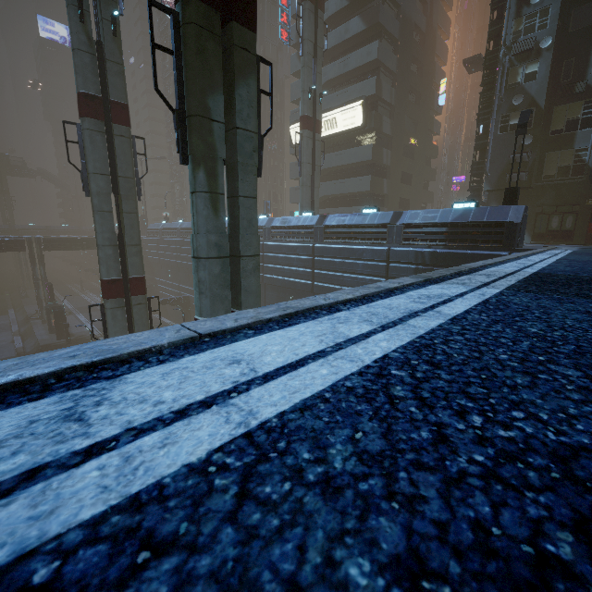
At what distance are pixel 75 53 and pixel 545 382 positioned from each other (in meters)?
20.5

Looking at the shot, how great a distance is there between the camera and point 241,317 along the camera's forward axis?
6.49 ft

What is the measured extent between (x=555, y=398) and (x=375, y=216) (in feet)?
62.7

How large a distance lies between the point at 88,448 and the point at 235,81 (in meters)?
9.64

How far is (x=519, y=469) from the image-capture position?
74 centimetres

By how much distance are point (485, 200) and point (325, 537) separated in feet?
113

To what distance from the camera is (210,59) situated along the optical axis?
7504 mm

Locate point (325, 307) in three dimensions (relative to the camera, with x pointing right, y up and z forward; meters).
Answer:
(0.24, -0.09, 2.42)

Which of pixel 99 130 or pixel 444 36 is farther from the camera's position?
pixel 444 36

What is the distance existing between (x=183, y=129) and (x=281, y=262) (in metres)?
17.1

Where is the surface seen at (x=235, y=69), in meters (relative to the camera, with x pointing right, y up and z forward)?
(-1.64, 6.12, 8.01)

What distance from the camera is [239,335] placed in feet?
5.83

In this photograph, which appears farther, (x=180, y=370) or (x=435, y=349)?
(x=435, y=349)

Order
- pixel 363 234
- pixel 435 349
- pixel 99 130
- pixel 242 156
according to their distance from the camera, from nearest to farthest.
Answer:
pixel 435 349 < pixel 242 156 < pixel 99 130 < pixel 363 234

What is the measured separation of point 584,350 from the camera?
1523 millimetres

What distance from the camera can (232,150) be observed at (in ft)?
28.0

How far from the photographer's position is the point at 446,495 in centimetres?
67

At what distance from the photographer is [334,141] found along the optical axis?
34.0m

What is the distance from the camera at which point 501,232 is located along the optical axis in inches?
559

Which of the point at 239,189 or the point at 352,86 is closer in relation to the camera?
the point at 239,189

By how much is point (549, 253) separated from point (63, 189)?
103 metres

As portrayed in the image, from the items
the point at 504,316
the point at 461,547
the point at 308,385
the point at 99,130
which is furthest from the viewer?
the point at 99,130

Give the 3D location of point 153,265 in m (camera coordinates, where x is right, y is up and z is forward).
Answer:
(-22.15, 4.66, 45.88)
